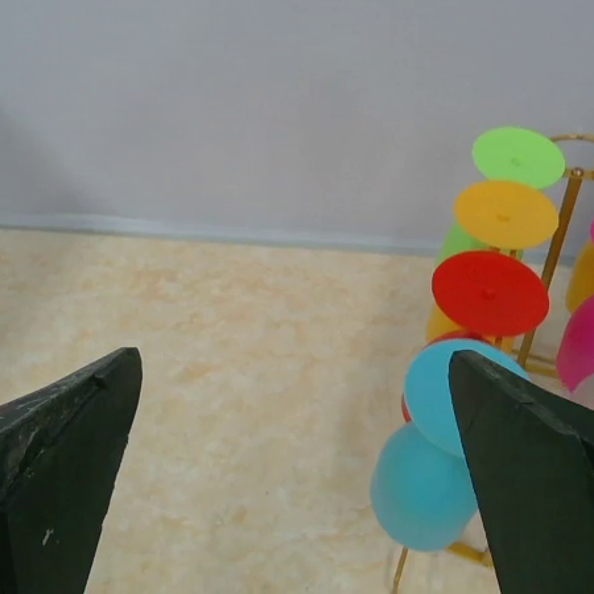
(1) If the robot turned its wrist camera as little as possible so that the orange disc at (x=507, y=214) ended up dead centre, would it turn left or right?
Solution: right
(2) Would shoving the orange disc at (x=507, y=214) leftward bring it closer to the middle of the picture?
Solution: yes
